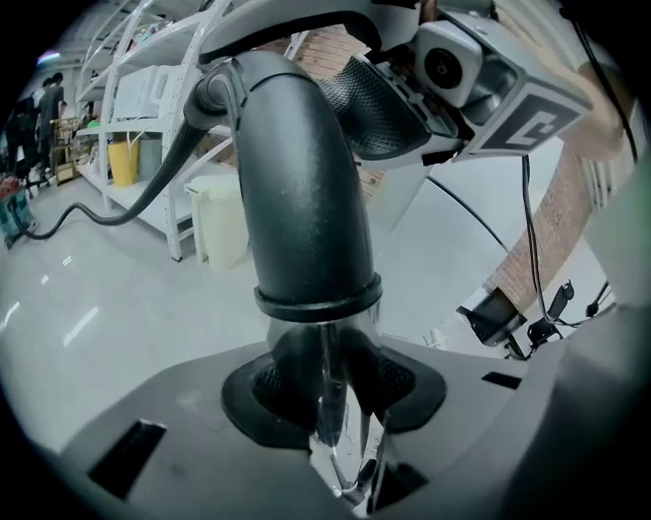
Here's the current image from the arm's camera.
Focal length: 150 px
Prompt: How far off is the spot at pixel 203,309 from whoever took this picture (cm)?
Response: 47.3

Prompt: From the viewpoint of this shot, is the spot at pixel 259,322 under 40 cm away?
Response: No.

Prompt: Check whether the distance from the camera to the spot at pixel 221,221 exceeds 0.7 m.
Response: No.

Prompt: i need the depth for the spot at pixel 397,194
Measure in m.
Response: 0.495

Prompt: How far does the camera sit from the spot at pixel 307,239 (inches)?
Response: 2.7

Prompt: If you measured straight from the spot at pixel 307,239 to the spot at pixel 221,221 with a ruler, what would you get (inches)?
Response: 23.5

